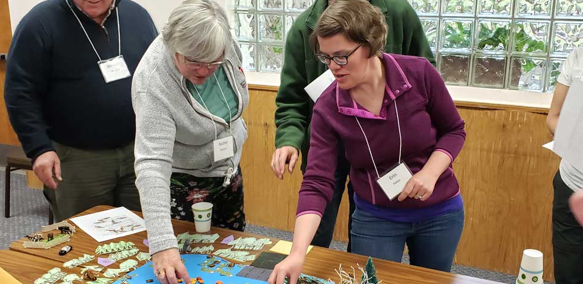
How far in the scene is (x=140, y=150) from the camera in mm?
1637

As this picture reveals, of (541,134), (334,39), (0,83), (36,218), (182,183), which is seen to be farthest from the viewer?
(0,83)

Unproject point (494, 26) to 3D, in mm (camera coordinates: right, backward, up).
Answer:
(1085, -2805, 615)

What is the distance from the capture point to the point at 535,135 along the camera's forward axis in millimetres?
2741

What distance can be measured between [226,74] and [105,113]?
607 millimetres

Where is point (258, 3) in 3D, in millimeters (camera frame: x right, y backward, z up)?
(-203, -3351, 863)

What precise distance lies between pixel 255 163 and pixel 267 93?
1.60 ft

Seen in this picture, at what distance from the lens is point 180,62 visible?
1.68 m

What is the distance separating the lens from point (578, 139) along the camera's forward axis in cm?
141

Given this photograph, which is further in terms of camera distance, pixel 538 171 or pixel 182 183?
pixel 538 171

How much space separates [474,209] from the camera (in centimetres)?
298

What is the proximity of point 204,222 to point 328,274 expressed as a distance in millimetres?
509

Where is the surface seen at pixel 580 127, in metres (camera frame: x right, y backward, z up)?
(0.78, -1.39, 0.04)

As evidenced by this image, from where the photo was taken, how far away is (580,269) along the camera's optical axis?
2.05 metres

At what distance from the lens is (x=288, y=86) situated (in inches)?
88.2

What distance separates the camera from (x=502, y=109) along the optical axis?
2.79 meters

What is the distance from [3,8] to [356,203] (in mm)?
3720

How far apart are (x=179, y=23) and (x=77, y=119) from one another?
83 cm

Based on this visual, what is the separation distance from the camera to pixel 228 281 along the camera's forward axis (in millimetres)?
1508

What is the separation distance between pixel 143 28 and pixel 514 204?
2134mm

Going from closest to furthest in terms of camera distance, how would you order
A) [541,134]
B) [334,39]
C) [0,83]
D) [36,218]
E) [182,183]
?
[334,39] → [182,183] → [541,134] → [36,218] → [0,83]

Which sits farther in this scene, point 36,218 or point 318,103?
point 36,218
